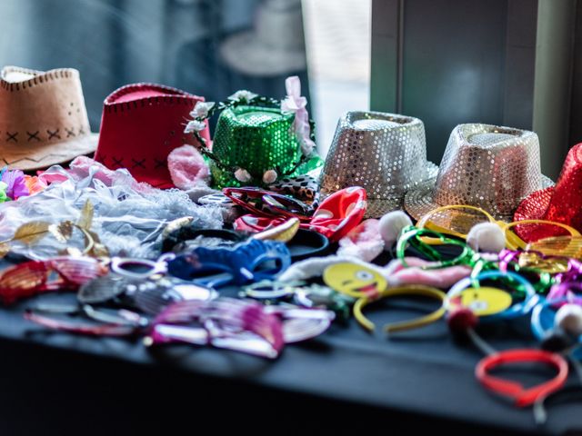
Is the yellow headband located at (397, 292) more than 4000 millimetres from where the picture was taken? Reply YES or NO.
NO.
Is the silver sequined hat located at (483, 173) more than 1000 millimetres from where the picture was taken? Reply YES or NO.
YES.
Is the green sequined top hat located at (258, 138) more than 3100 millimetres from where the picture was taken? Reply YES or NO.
NO.
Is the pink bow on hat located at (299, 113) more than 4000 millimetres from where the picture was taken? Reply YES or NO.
NO.
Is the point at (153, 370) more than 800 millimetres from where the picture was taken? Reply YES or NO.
YES.
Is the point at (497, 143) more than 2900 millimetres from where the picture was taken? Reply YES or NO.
NO.
